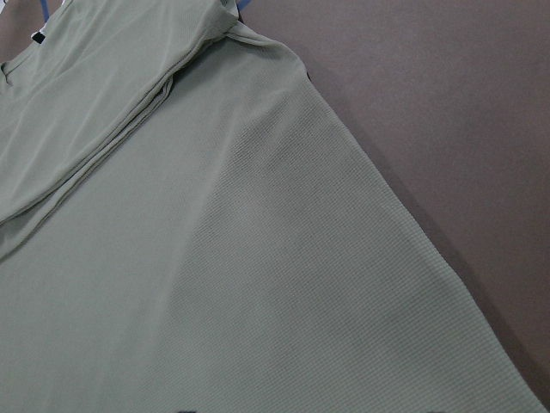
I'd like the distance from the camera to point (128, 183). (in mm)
About 366 millimeters.
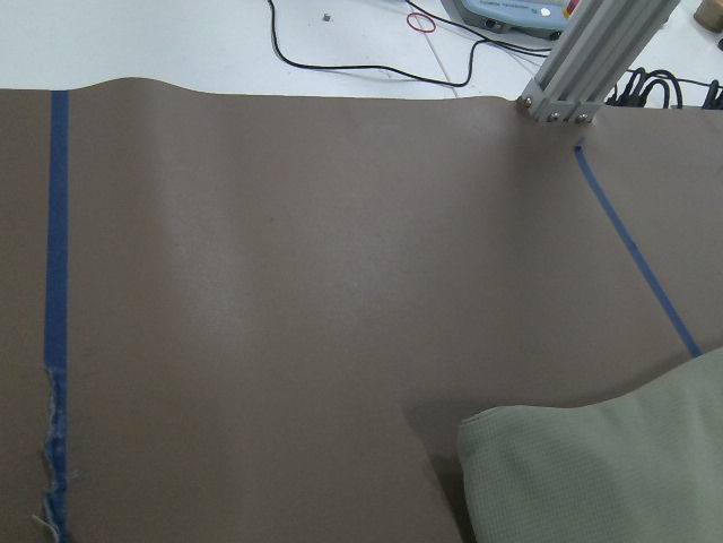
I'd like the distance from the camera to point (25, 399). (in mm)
About 242 millimeters.
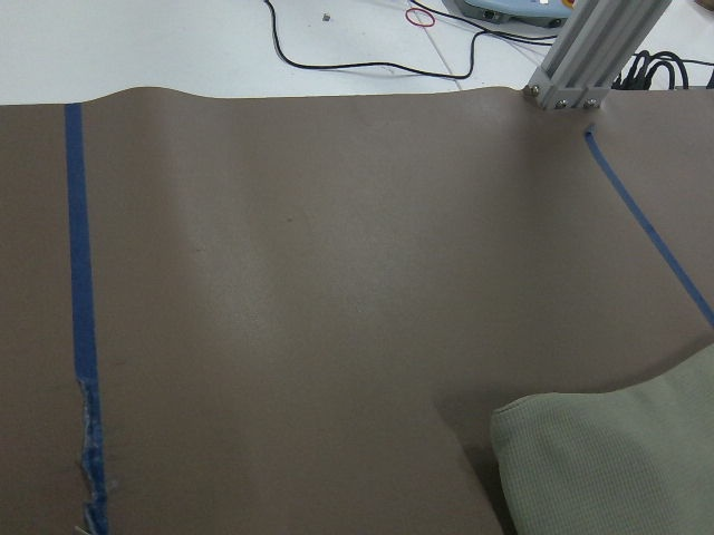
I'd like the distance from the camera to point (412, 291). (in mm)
About 321 millimeters.
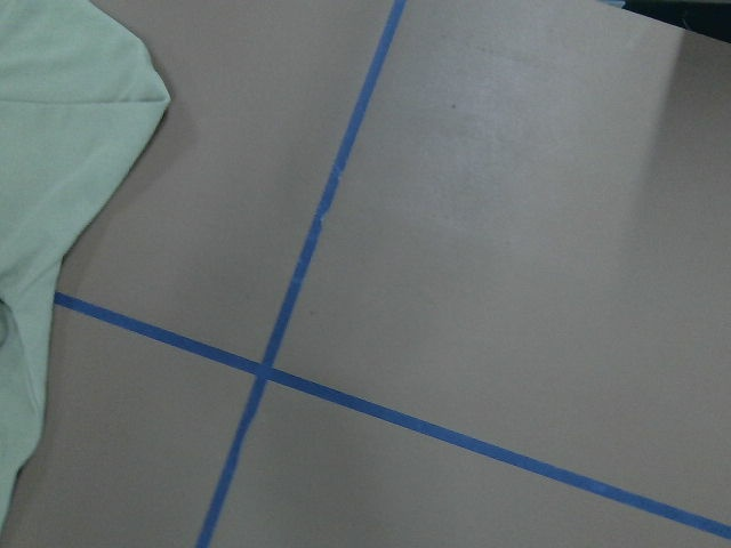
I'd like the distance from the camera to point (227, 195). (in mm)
About 445 millimeters.
